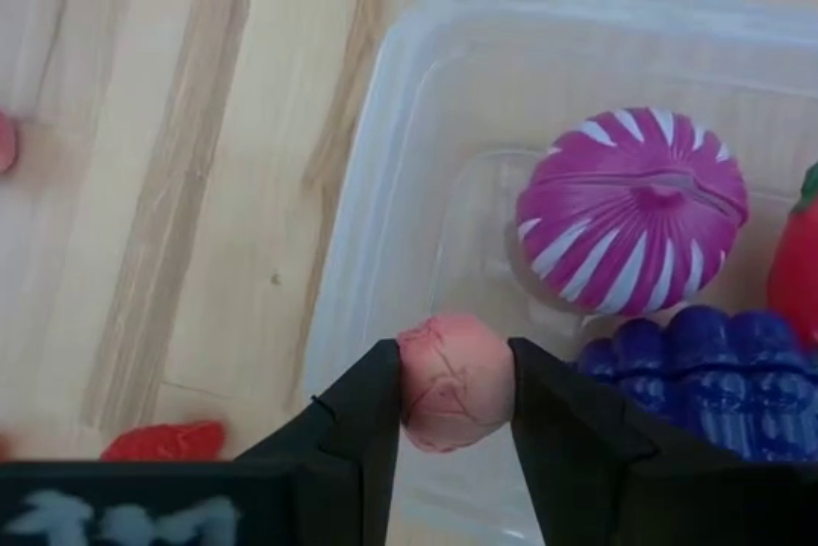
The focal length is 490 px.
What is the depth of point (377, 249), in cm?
16.3
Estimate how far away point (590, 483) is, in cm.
6.5
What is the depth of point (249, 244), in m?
0.167
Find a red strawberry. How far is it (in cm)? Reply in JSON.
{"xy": [193, 440], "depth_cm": 15.2}
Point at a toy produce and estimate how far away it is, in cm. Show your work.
Position in the image: (633, 213)
Edges: (577, 303), (688, 118)
Size in pixels = √((688 - 577)² + (303 - 118)²) = 216 px
Real size ≈ 5.2 cm
Depth = focal length × real size / size in pixels = 490 × 5.2 / 216 = 11.8 cm
